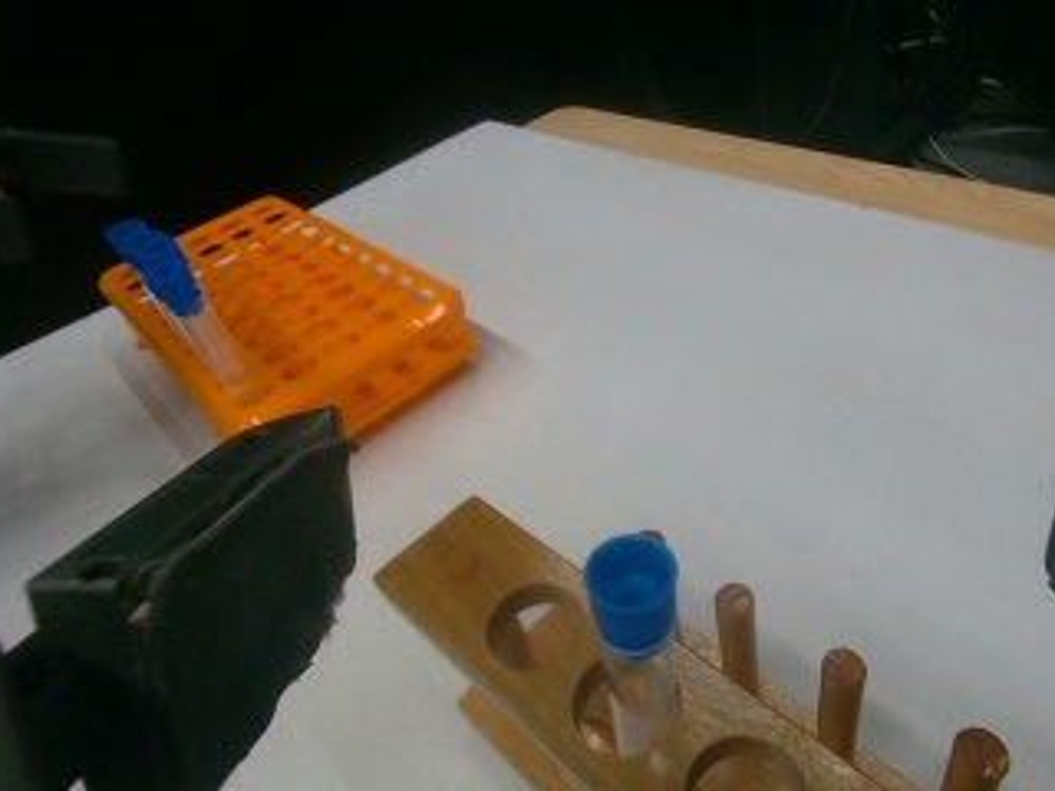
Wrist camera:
> Starting above the blue cap @ 628,568, does the gripper need to move right in the image to reach the blue-capped test tube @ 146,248?
No
> The blue-capped test tube would end up on which side, left or right, if the picture were turned through 180°?
Right
> A helper must lay a rope straight from the camera to one object. Which requires the shortest rope, the blue-capped test tube or the blue cap @ 628,568?
The blue cap
> When a scanner sweeps this picture from top to bottom, does it reach the blue-capped test tube later than the blue cap @ 628,568?
No
